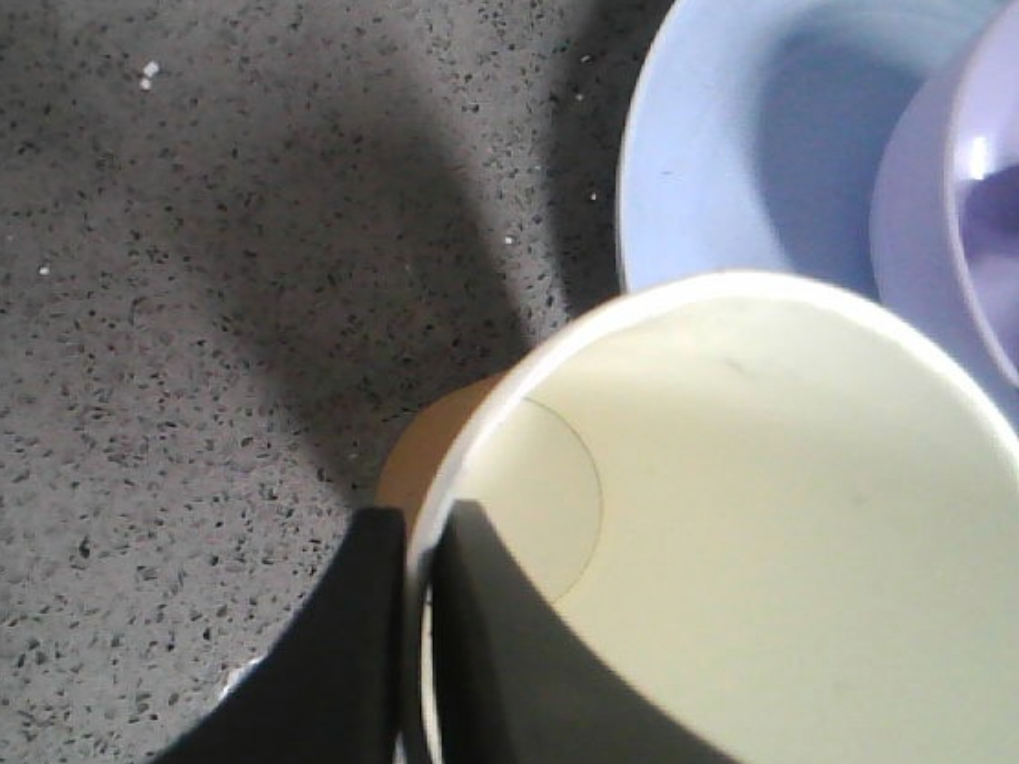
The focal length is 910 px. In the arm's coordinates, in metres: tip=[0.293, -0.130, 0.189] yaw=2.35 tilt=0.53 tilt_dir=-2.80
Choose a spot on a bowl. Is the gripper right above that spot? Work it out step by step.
Bowl: pixel (942, 228)
Where the gripper would land: (300, 495)
Gap right in the picture ≈ 0.140 m
Gap up in the picture ≈ 0.065 m
Picture right, in the arm's axes = (cos(yaw), sin(yaw)) = (cos(2.35), sin(2.35)) = (-0.703, 0.711)
Picture up, in the arm's axes = (-sin(yaw), cos(yaw)) = (-0.711, -0.703)
Move = gap right × picture right + gap up × picture up = 0.140 × (-0.703, 0.711) + 0.065 × (-0.711, -0.703) = (-0.145, 0.054) m
New position = tip + move = (0.293, -0.130) + (-0.145, 0.054) = (0.148, -0.076) m
Length of the move = √((-0.145)² + 0.054²) = 0.155 m
Lined up (within 0.02 m)? 0.155 ≥ 0.02, so no
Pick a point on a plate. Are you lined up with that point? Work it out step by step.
Plate: pixel (792, 50)
Where the gripper would land: (300, 495)
Gap right in the picture ≈ 0.137 m
Gap up in the picture ≈ 0.126 m
Picture right, in the arm's axes = (cos(yaw), sin(yaw)) = (cos(2.35), sin(2.35)) = (-0.703, 0.711)
Picture up, in the arm's axes = (-sin(yaw), cos(yaw)) = (-0.711, -0.703)
Move = gap right × picture right + gap up × picture up = 0.137 × (-0.703, 0.711) + 0.126 × (-0.711, -0.703) = (-0.186, 0.009) m
New position = tip + move = (0.293, -0.130) + (-0.186, 0.009) = (0.107, -0.121) m
Length of the move = √((-0.186)² + 0.009²) = 0.186 m
Lined up (within 0.02 m)? 0.186 ≥ 0.02, so no
